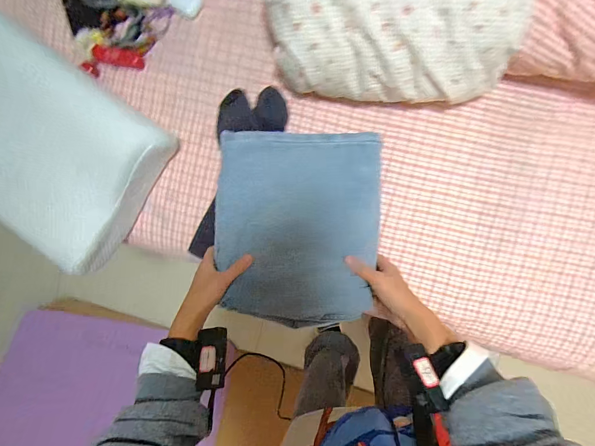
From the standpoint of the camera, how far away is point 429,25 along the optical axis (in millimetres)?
378

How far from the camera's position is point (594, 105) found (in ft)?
1.550

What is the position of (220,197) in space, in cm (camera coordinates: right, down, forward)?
(-11.9, -3.9, 48.0)

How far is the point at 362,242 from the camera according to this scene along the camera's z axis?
0.482m

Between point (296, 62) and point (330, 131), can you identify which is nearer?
point (296, 62)

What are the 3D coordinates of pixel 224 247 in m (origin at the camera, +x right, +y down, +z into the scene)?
(-0.110, 0.037, 0.469)

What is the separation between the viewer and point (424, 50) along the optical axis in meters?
0.395

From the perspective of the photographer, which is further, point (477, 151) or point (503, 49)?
point (477, 151)

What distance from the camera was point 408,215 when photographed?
1.680 ft

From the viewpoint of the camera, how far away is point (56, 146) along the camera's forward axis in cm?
55.5

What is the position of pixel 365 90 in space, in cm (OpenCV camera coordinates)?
(10.0, -19.3, 45.4)

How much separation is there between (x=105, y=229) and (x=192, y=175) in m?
0.174

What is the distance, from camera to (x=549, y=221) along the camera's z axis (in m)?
0.483

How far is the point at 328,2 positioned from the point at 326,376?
2.587 ft

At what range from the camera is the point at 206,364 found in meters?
0.369

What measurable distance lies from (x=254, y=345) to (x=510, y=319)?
2.645ft

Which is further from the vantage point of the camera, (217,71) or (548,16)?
(217,71)

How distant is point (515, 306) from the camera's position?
0.501 meters

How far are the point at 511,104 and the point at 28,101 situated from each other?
0.803 m

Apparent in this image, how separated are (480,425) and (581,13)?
0.481 meters

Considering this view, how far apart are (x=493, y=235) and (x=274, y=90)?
1.378 ft
